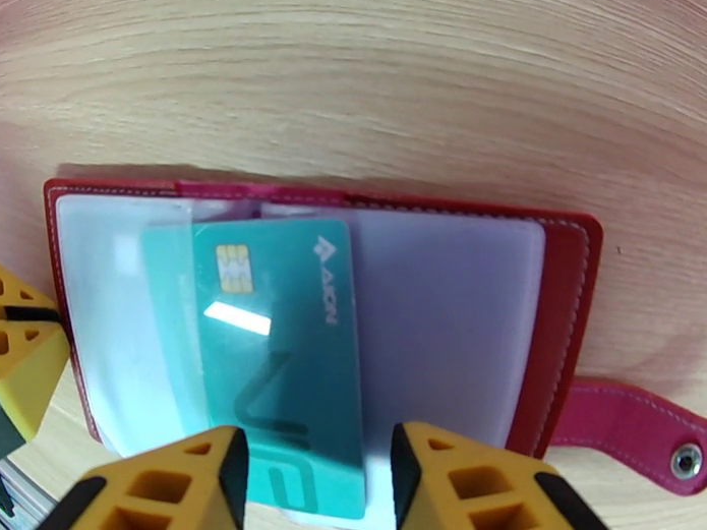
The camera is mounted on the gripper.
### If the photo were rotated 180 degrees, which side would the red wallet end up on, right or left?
Left

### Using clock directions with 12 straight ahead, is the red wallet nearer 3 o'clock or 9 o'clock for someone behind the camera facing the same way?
3 o'clock

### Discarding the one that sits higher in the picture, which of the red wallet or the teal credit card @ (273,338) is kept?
The red wallet

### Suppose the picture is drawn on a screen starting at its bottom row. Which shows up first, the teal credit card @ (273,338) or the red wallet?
The red wallet

